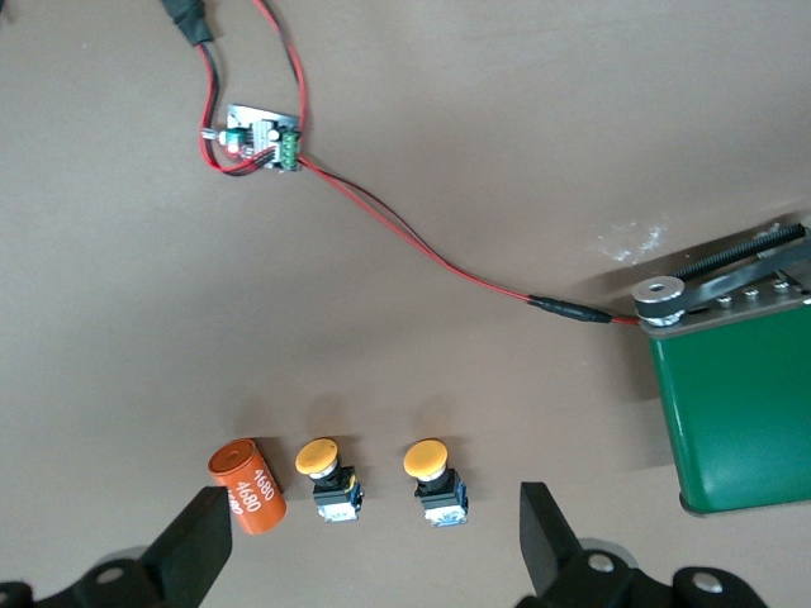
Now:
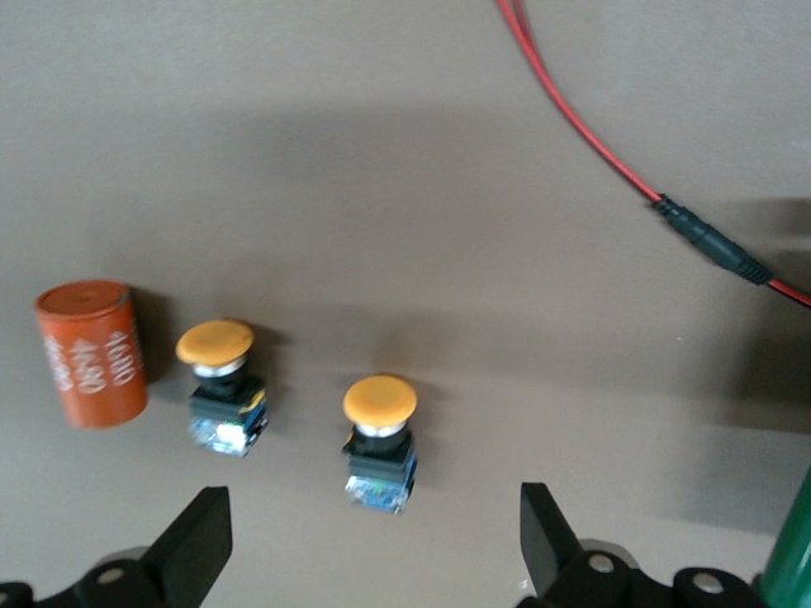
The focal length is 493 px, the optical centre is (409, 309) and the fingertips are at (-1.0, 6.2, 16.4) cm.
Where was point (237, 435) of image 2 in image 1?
[348, 507]
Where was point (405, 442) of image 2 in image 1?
[451, 477]
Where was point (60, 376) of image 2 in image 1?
[235, 506]
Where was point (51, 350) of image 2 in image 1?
[225, 493]
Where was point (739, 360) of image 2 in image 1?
[624, 363]
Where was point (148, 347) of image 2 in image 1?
[274, 471]
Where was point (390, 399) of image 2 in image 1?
[431, 454]
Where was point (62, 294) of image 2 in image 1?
[219, 457]
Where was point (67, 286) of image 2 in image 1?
[219, 452]
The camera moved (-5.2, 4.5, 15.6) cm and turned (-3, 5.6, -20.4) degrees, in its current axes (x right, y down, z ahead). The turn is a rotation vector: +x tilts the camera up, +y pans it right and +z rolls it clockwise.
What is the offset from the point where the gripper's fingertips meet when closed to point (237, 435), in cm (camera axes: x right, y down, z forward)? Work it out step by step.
Same point in image 1: (348, 507)
Lens distortion: small
With the camera's turn undone = (348, 507) rotated by (3, -5.6, 20.4) degrees = (239, 440)
Shift in y = 440 - 435 = 5 px, too small to triangulate
Depth by eye ~ 29.1 cm
Right of the camera = (x - centre x) * depth / focal length = (237 - 409) * 29.1 / 493 = -10.2 cm
Down from the camera = (y - centre y) * depth / focal length = (435 - 309) * 29.1 / 493 = 7.4 cm
Offset = (right, down, depth) - fingertips = (-10.2, 7.4, 29.1) - (-1.0, 6.2, 16.4) = (-9.2, 1.2, 12.7) cm
If I closed now, would that point be between the fingertips? no
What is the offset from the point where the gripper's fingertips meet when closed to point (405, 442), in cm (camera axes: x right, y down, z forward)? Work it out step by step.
Same point in image 1: (451, 477)
Lens distortion: small
With the camera's turn undone = (451, 477) rotated by (3, -5.6, 20.4) degrees = (348, 445)
Shift in x = 348 - 405 = -57 px
Pixels from centre = 348 - 409 = -61 px
Depth = (focal length * move right - pixels from centre * move ahead) / shift = (493 * (-5.2) - (-61) * 15.6) / (-57) = (-2563.6 - (-951.6)) / (-57) = -1612 / (-57) = 28.3 cm
Right of the camera = (x - centre x) * depth / focal length = (405 - 409) * 28.3 / 493 = -0.2 cm
Down from the camera = (y - centre y) * depth / focal length = (442 - 309) * 28.3 / 493 = 7.6 cm
Offset = (right, down, depth) - fingertips = (-0.2, 7.6, 28.3) - (-1.0, 6.2, 16.4) = (0.8, 1.4, 11.9) cm
If I closed now, would that point be between the fingertips? no
